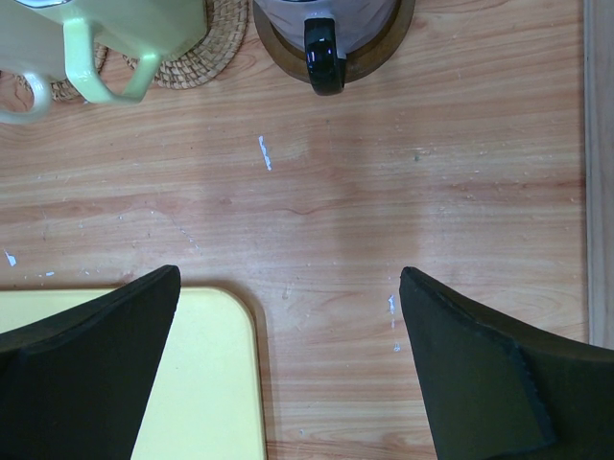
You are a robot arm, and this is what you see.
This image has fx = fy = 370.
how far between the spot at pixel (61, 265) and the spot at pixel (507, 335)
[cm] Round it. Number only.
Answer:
35
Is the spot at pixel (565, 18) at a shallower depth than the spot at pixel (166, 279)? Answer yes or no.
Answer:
No
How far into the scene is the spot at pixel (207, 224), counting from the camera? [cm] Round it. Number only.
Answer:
29
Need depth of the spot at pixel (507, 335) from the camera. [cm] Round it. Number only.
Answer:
8
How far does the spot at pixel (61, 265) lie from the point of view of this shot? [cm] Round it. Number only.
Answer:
32
